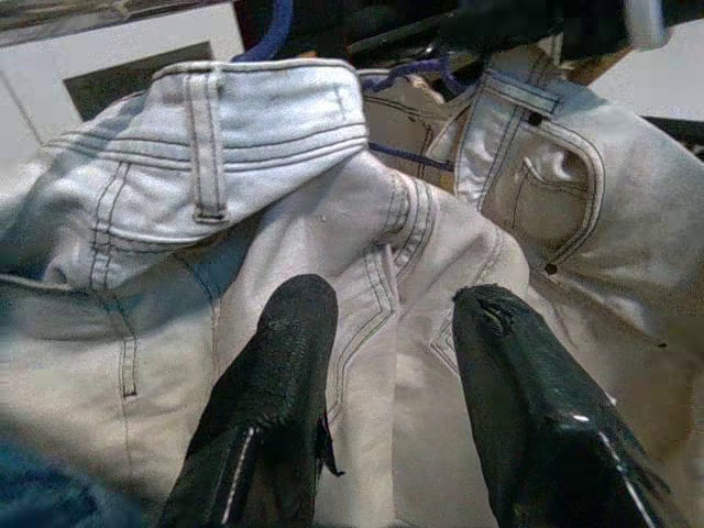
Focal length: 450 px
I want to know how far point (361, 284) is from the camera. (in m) 0.214 m, roughly.
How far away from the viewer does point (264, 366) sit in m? That's 0.067 m.
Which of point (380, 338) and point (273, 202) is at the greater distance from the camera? It would be point (380, 338).
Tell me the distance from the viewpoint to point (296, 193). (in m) 0.184 m from the camera.
